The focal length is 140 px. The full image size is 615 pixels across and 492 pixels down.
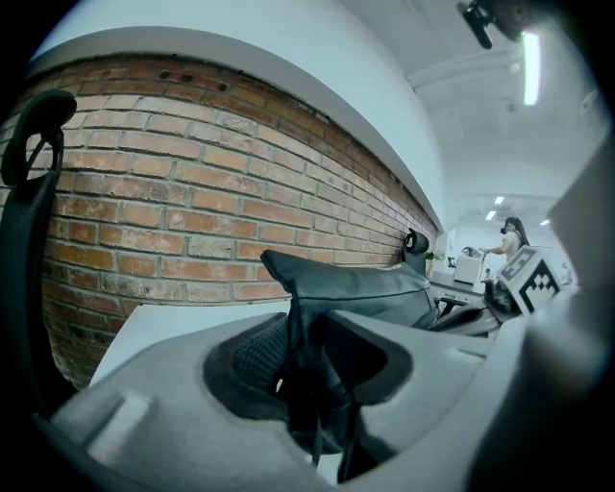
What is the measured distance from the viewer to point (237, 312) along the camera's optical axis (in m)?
0.344

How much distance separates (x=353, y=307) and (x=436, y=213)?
174.9 centimetres

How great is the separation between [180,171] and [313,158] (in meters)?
0.404

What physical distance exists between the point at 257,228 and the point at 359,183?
1.658ft

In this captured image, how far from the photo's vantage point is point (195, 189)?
285mm

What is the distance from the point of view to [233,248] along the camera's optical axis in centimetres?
35.3

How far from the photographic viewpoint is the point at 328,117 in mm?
474

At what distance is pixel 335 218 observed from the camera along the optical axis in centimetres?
55.1

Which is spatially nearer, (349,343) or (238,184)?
(349,343)

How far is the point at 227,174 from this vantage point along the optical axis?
0.322 meters

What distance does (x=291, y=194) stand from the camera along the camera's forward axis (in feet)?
1.421

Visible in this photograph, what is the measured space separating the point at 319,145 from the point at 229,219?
40.6 cm

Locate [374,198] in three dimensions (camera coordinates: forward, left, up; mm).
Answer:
(695, -351, 233)

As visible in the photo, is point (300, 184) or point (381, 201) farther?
point (381, 201)

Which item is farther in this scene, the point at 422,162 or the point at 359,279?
the point at 422,162

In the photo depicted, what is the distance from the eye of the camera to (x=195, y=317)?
268mm

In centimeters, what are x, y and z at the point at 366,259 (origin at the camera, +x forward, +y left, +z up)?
(70.4, -30.5, -8.5)

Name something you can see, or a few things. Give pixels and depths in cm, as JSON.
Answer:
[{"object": "bag", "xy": [359, 289], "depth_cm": 12.8}]
